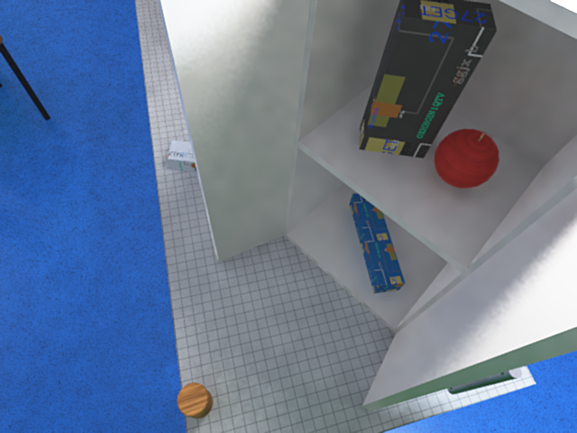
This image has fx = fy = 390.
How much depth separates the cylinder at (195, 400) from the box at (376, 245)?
around 15.9 cm

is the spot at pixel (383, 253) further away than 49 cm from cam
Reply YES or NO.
YES

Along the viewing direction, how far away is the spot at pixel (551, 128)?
around 46.6 cm

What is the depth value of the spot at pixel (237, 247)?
around 68.3 cm

